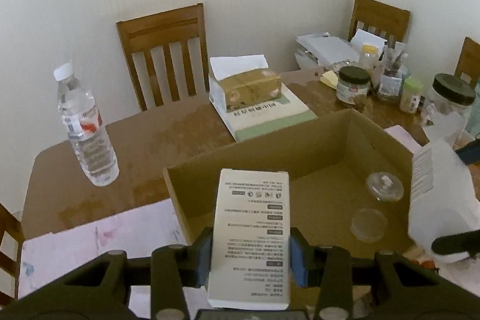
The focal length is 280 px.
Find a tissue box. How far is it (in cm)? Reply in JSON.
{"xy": [251, 87], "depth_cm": 54.6}
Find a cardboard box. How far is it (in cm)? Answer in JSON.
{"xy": [328, 155], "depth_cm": 43.7}
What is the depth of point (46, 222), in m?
0.387
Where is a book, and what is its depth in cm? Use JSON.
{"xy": [253, 121], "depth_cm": 53.5}
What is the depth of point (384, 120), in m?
0.565
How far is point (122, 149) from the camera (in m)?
0.527
